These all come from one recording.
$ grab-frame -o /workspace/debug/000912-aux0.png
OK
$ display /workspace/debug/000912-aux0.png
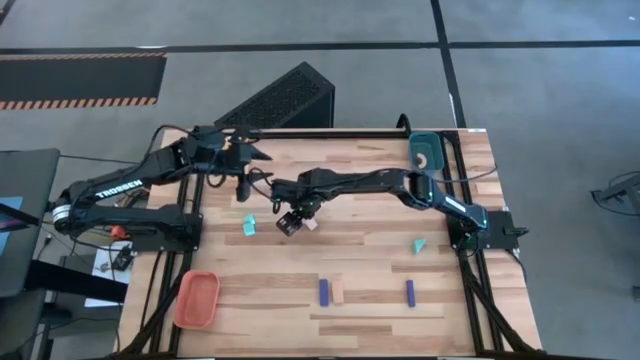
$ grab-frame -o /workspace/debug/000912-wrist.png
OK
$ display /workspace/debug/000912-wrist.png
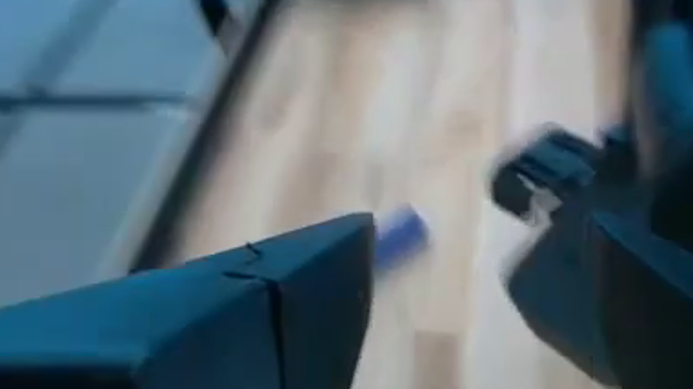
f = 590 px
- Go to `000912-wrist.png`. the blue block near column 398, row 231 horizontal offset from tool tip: left by 1.1 inches
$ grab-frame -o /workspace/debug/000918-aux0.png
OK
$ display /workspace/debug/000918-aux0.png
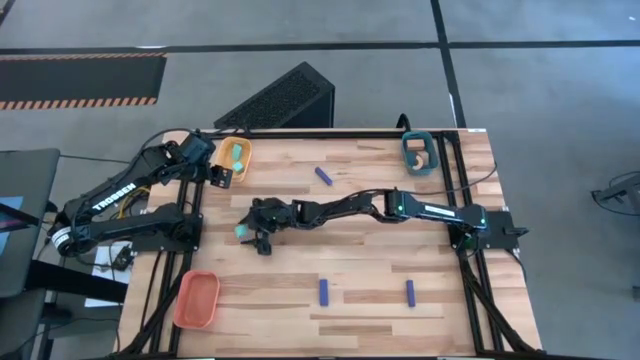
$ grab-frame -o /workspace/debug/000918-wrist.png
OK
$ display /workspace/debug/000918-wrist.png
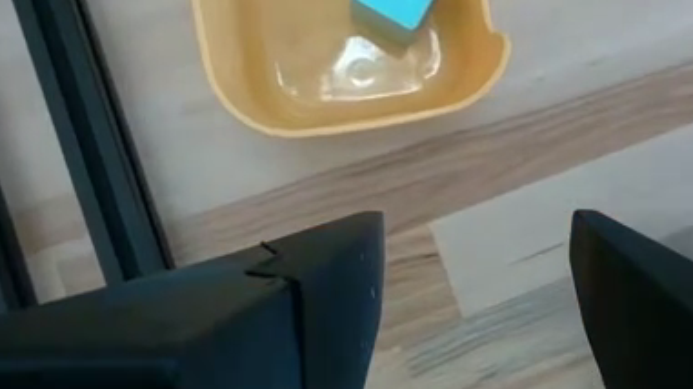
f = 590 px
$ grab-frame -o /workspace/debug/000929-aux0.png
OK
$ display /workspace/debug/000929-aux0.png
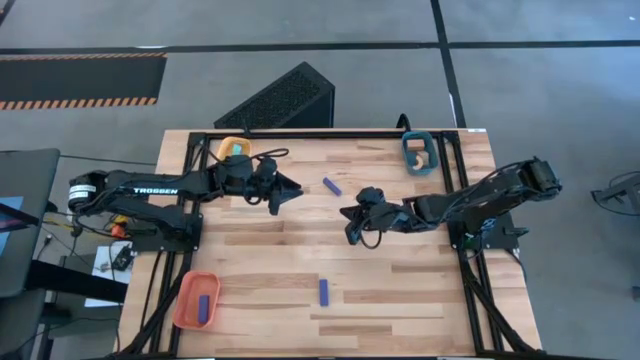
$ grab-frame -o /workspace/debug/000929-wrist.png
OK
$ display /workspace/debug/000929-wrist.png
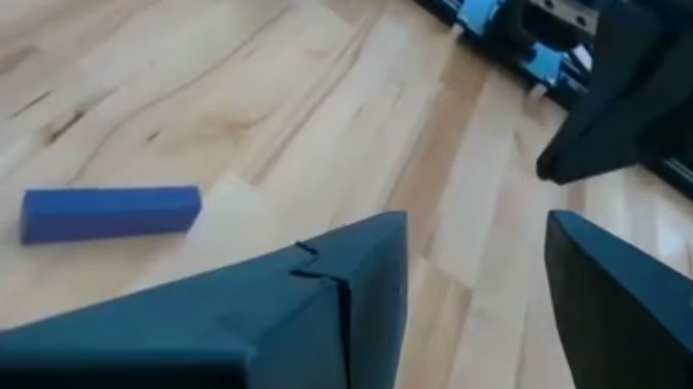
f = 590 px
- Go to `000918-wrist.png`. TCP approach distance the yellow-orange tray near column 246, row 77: 5.1 inches
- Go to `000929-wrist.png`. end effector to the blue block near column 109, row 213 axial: 5.9 inches
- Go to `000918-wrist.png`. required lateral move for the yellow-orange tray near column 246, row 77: left
